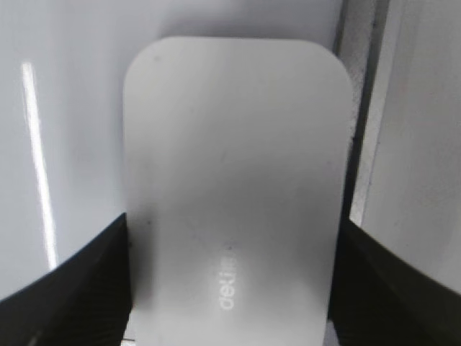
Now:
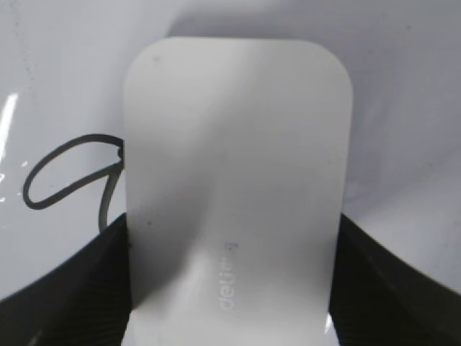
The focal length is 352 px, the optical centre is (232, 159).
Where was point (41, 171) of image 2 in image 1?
out of view
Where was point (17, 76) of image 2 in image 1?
out of view
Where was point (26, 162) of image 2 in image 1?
out of view
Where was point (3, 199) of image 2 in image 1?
out of view
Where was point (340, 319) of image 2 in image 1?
on the gripper
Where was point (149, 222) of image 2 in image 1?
moved
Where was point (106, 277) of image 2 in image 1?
on the gripper
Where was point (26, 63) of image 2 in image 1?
out of view
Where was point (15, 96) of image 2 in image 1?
out of view
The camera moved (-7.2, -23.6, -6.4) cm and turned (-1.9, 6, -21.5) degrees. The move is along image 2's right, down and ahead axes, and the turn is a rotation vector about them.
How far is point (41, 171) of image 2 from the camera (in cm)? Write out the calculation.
Match in image 1: out of view, so can't triangulate
Depth by eye: about 14.6 cm
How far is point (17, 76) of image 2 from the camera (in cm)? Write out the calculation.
Match in image 1: out of view, so can't triangulate
Depth by eye: about 13.5 cm
